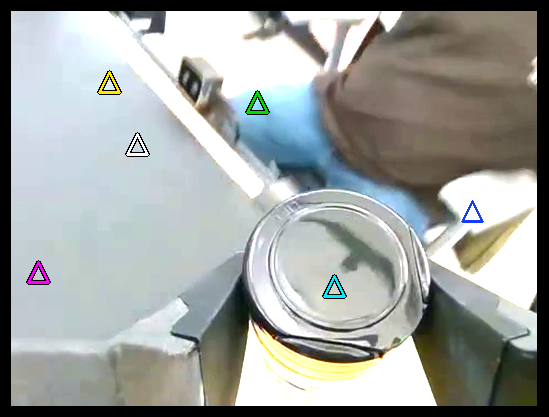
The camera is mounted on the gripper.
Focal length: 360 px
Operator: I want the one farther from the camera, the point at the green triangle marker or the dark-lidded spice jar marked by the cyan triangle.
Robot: point at the green triangle marker
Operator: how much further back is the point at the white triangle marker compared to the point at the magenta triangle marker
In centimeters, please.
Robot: 10.2
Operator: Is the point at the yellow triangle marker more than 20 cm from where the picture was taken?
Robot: Yes
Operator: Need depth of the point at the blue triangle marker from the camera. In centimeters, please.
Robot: 64.7
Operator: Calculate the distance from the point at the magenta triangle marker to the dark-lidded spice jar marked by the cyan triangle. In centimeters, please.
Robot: 25.6
